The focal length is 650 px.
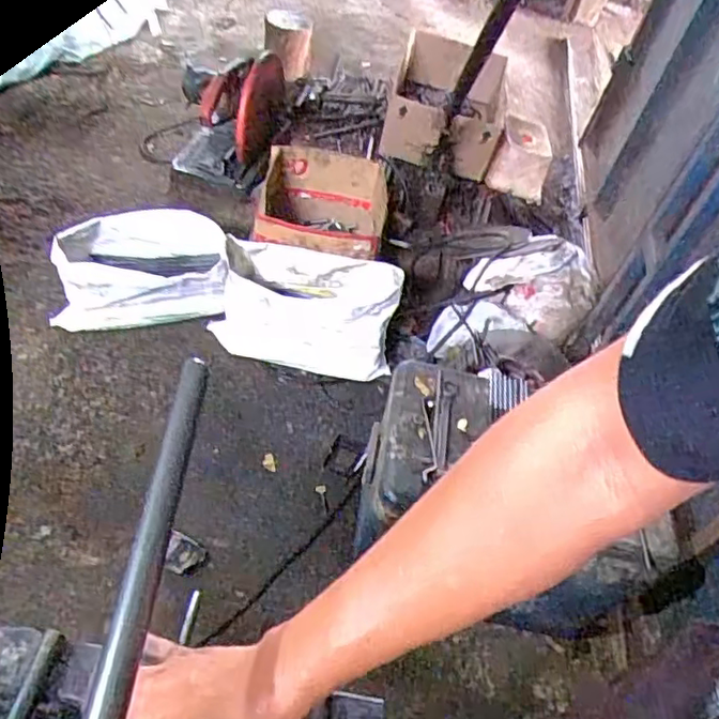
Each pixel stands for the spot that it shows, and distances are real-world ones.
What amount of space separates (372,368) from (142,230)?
66.6cm

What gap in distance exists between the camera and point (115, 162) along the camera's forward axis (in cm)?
212.5

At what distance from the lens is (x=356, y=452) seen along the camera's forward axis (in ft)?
4.994

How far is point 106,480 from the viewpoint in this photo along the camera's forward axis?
4.429 feet

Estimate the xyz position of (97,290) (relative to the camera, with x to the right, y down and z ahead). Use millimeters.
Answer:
(-617, -163, 1532)

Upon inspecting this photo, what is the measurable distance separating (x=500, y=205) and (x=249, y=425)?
122.7cm

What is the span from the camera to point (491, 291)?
5.487 ft

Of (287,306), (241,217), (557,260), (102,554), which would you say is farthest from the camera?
(241,217)

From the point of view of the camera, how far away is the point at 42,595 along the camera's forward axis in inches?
47.27

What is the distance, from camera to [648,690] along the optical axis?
49.2cm

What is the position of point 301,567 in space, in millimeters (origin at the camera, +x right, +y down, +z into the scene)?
(-118, 423, 1319)

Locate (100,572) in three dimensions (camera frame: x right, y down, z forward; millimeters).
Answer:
(-491, 404, 1229)

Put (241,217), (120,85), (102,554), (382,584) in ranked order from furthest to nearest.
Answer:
1. (120,85)
2. (241,217)
3. (102,554)
4. (382,584)

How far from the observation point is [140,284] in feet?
5.030

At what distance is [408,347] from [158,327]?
63.5 centimetres

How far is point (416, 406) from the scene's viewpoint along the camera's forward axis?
3.693 ft

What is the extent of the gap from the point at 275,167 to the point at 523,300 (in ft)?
2.562

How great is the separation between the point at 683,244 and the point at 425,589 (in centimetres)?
117.7

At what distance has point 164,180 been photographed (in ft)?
6.743

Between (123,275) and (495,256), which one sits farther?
(495,256)

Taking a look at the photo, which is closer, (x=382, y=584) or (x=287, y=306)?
(x=382, y=584)

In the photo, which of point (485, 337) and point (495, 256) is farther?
point (495, 256)

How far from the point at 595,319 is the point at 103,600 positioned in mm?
1304
